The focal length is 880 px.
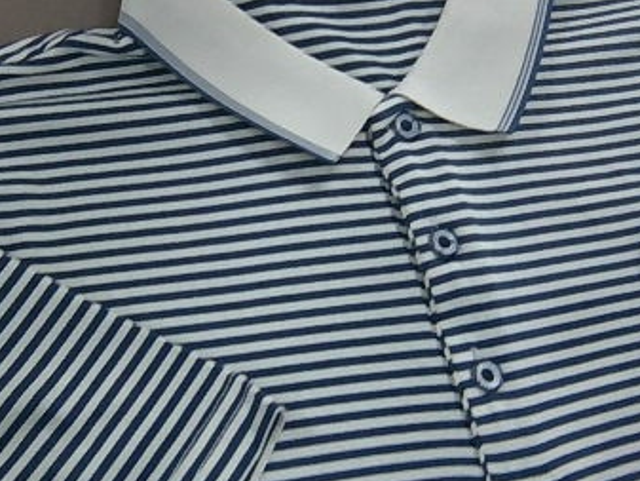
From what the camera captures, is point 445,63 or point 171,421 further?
point 445,63

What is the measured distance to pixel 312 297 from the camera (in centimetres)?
32.0

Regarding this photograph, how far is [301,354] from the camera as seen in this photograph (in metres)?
0.312

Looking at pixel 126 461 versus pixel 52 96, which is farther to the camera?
pixel 52 96

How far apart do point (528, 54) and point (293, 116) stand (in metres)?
0.105

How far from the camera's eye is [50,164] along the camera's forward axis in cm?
31.4

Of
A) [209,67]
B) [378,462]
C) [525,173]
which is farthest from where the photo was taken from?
[525,173]

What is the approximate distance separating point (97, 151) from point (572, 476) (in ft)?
0.664

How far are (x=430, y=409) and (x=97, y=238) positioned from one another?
0.131 meters

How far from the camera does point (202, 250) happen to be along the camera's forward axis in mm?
316

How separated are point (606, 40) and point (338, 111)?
12.6 cm

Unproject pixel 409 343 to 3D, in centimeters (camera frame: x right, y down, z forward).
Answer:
(3.1, 3.6, 32.1)

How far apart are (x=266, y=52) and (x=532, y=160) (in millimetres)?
114

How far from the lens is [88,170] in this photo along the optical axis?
0.317 meters

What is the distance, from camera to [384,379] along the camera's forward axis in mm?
316

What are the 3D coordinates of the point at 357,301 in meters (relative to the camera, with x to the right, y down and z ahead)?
(0.013, 0.022, 0.323)

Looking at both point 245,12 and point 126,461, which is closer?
point 126,461

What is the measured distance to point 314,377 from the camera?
31.0 cm

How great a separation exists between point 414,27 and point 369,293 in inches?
4.75

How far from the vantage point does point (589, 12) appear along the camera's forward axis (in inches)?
15.53

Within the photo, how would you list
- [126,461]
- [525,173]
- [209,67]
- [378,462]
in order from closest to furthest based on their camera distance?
[126,461] → [378,462] → [209,67] → [525,173]

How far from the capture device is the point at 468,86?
1.178ft

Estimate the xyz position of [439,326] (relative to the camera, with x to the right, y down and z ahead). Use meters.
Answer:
(0.042, 0.030, 0.323)
